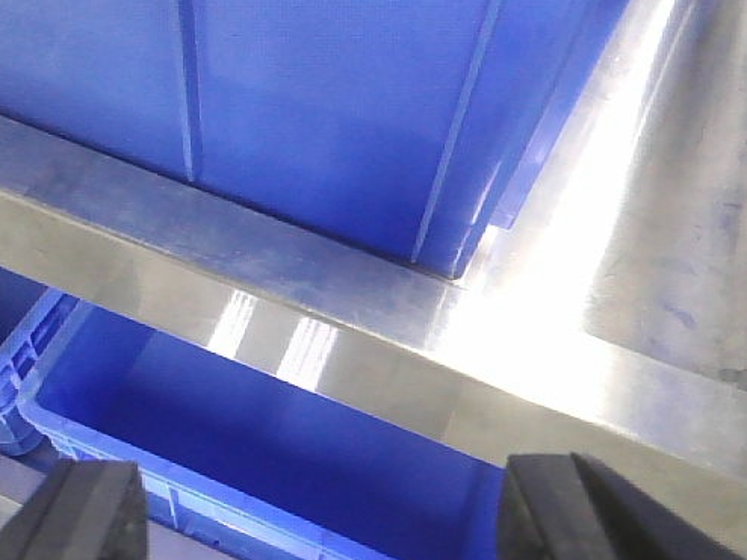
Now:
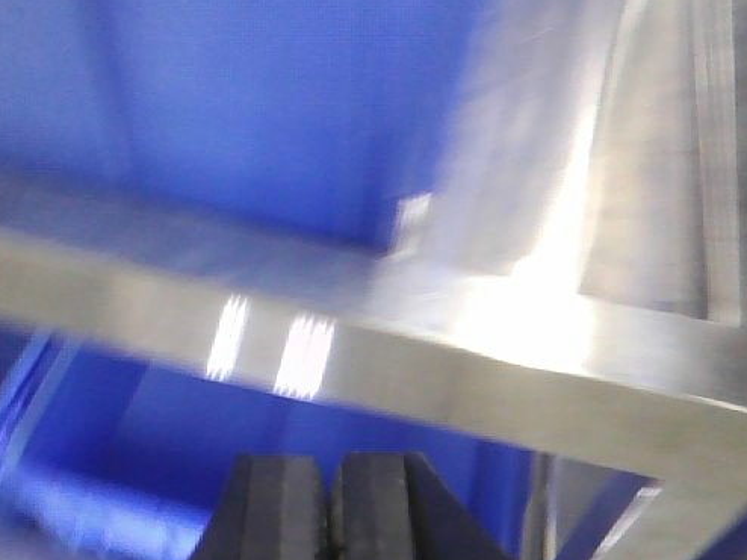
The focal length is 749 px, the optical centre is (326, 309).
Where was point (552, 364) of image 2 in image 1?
[612, 429]
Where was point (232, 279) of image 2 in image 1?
[289, 295]
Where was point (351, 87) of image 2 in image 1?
[446, 120]
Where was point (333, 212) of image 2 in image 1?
[401, 236]
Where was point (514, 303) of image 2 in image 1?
[578, 356]
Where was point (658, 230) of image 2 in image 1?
[730, 287]
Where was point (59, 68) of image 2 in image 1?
[135, 54]
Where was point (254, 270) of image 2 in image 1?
[313, 288]
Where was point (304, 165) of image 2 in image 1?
[379, 187]
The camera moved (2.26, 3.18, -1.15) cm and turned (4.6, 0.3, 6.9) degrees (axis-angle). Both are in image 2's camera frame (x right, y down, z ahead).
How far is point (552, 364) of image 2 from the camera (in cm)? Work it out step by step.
Same point in image 1: (612, 429)
Lens distortion: small
Corrected for the turn = (612, 429) rotated by (-4.6, -0.3, -6.9) degrees = (628, 455)
Parallax in y = 455 - 364 = 91 px
Pixels from centre = 455 - 309 = 146 px
Depth = (focal length * move down - pixels from centre * move ahead) / parallax = (749 * 3.18 - 146 * (-1.15)) / 91 = (2381.82 - (-167.9)) / 91 = 2549.72 / 91 = 28.0 cm
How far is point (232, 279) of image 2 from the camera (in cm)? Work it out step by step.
Same point in image 1: (289, 295)
Lens distortion: small
Corrected for the turn = (289, 295) rotated by (-4.6, -0.3, -6.9) degrees = (287, 360)
Parallax in y = 360 - 279 = 81 px
Pixels from centre = 360 - 309 = 51 px
Depth = (focal length * move down - pixels from centre * move ahead) / parallax = (749 * 3.18 - 51 * (-1.15)) / 81 = (2381.82 - (-58.65)) / 81 = 2440.47 / 81 = 30.1 cm
